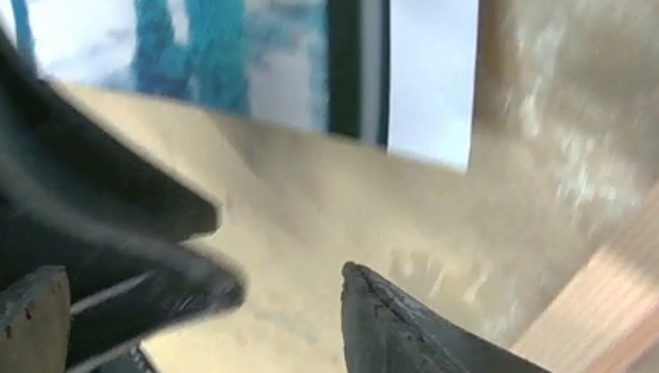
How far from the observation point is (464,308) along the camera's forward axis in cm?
22.0

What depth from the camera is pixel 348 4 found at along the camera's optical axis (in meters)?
0.205

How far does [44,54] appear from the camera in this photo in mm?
345

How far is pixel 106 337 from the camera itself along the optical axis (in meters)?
0.201

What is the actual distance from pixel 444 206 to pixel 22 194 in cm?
11.6

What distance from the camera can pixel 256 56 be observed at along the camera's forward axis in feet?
0.778

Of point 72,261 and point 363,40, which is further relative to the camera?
point 363,40

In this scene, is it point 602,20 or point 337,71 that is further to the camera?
point 337,71

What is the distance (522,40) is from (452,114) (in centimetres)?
2.4

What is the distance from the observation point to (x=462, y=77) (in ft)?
0.602

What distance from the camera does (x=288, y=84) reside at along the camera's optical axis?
23.1cm

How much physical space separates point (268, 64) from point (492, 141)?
7.9cm

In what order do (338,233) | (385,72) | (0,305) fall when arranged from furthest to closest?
(338,233)
(385,72)
(0,305)

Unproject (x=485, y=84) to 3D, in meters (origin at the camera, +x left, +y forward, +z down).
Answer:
(-0.038, 0.190, -0.026)

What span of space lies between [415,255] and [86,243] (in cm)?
9.9

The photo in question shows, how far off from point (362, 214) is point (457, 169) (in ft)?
0.137

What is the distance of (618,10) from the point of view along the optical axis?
0.532ft

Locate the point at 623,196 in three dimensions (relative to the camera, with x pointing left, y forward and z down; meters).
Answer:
(-0.065, 0.176, 0.002)

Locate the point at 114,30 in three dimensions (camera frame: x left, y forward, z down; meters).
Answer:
(0.090, 0.294, -0.066)

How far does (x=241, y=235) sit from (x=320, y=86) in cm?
8.7

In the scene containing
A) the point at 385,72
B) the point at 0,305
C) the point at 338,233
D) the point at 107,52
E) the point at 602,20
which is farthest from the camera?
the point at 107,52

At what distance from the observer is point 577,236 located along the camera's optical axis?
187 mm

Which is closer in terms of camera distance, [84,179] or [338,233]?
[84,179]
